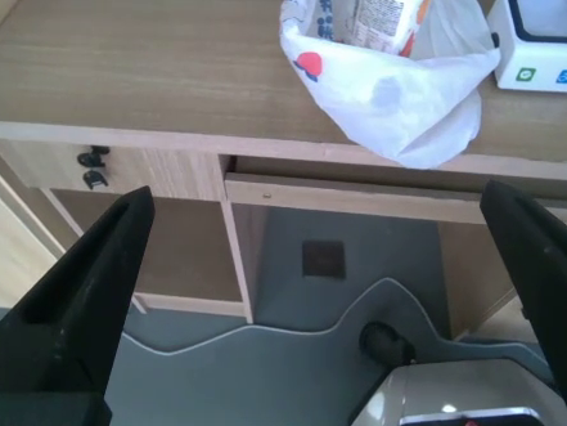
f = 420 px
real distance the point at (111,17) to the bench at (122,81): 14.0 cm
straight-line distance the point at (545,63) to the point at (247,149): 34.8 cm
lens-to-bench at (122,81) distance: 51.1 cm
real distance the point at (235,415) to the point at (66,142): 72.5 cm
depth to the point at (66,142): 50.9 cm
